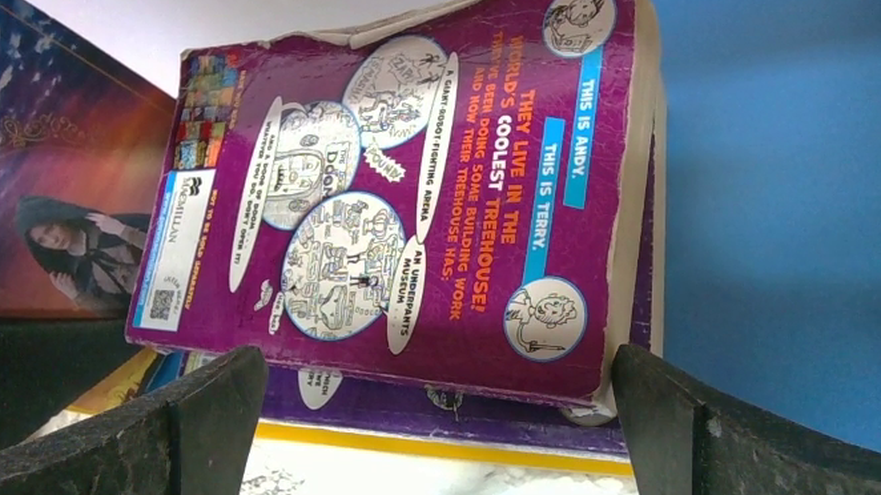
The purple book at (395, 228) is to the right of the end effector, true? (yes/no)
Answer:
No
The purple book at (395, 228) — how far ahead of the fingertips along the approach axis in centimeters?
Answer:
Roughly 5.0cm
